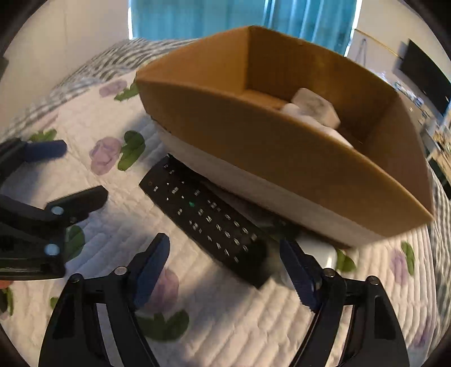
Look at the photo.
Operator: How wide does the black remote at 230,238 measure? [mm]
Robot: 42 millimeters
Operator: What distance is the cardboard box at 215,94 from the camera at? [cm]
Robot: 7.2 centimeters
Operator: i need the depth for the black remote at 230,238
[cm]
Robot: 13.6 centimeters
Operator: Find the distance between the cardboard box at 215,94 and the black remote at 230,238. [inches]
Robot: 4.1 inches
